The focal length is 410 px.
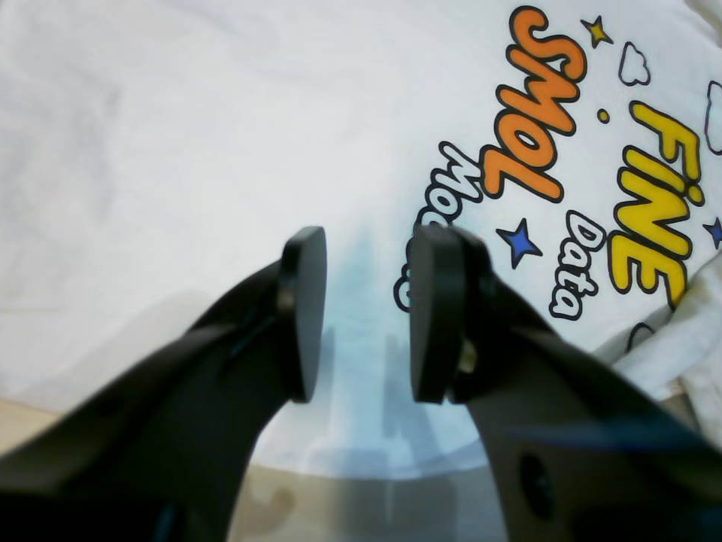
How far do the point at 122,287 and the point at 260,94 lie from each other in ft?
0.364

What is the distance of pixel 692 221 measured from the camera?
27.0 centimetres

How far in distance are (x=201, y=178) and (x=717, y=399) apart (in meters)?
0.307

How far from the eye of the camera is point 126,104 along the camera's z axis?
0.189 m

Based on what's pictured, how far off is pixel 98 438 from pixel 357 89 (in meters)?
0.208

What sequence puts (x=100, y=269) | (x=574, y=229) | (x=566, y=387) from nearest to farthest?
(x=566, y=387), (x=100, y=269), (x=574, y=229)

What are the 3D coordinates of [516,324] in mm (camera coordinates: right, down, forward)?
(30, 10, 78)

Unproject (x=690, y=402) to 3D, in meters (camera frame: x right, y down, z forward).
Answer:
(0.194, 0.077, 0.226)

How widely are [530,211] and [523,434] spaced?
7.41 inches

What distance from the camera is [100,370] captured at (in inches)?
6.52

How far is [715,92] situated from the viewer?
0.996ft

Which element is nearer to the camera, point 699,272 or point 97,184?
point 97,184

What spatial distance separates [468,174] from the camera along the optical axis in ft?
0.754

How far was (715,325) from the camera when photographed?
0.742 ft

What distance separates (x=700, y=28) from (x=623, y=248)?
0.733 feet

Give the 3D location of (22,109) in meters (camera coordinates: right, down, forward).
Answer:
(-0.141, -0.067, 0.177)

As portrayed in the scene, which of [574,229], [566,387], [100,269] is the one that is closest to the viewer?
[566,387]

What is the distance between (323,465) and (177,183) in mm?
141

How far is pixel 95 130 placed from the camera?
0.601 ft

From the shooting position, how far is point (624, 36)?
287 mm

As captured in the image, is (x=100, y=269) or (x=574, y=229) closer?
(x=100, y=269)

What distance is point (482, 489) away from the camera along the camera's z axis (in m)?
0.196

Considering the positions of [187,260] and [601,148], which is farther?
[601,148]
